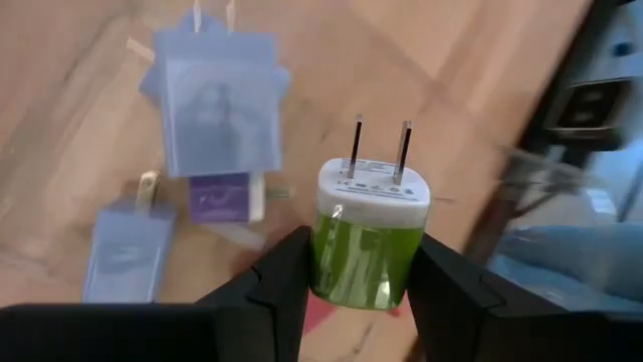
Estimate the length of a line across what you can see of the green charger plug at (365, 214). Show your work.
Physical size ≈ 2.8 cm
Endpoints: (317, 208), (425, 223)
Apparent size = sqrt((425 - 317)^2 + (223 - 208)^2) = 109 px
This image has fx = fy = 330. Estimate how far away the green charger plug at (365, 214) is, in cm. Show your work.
Distance from the camera = focal length * physical size / apparent size = 330 * 2.8 / 109 = 8.5 cm
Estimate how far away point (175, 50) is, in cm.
11.9
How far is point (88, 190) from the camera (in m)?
0.163
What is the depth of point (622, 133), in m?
0.219
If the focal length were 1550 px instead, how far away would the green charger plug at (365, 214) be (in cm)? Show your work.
Distance from the camera = focal length * physical size / apparent size = 1550 * 2.8 / 109 = 39.8 cm
